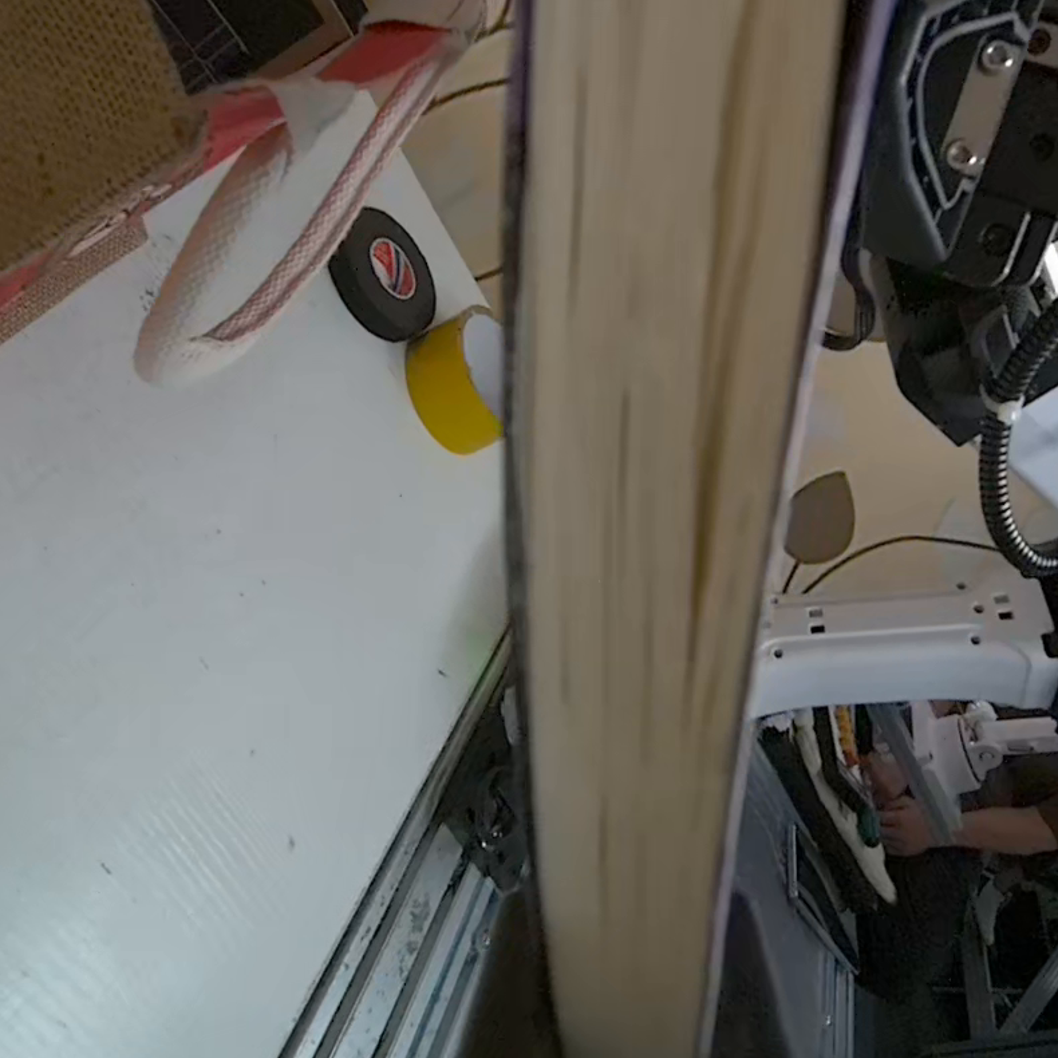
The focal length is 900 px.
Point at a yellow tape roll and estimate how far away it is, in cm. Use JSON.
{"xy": [458, 399], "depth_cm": 60.5}
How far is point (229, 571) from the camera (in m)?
0.441
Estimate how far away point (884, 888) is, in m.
0.988
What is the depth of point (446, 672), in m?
0.554
